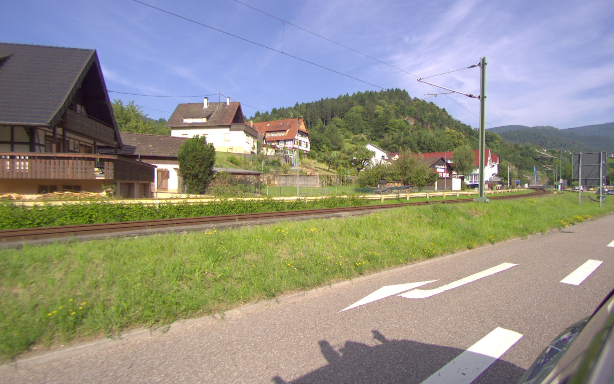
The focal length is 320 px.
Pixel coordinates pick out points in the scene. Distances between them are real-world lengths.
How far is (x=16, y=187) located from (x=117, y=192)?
15.4ft

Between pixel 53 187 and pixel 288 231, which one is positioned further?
pixel 53 187

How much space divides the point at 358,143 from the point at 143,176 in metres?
47.9

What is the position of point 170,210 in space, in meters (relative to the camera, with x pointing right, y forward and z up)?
(-5.24, 12.58, -0.85)

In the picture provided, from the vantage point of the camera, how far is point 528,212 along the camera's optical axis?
596 inches

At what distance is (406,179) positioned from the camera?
46.9 metres

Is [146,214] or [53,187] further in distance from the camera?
[53,187]

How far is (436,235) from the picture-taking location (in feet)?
27.4

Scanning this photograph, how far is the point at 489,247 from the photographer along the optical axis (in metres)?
8.55

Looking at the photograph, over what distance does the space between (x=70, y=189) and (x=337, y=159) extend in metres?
46.4

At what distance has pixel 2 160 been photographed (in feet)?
52.7

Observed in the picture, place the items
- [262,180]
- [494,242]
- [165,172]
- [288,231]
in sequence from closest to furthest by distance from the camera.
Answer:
[288,231], [494,242], [165,172], [262,180]

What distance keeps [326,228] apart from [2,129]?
19.1 metres

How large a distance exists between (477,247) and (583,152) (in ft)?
97.8

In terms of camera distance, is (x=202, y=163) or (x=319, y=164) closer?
(x=202, y=163)

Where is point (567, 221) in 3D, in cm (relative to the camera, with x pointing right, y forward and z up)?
(1191, 1429, -145)

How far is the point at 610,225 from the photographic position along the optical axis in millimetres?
14668

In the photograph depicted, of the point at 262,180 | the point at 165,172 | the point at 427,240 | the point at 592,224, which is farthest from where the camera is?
the point at 262,180

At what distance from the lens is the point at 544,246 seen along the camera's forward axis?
878 cm

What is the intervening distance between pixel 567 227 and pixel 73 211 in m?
19.8

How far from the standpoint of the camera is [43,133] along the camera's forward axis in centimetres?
1770

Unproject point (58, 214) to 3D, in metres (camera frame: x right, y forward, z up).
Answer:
(-7.92, 10.27, -0.82)

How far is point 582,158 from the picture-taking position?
28.9 metres
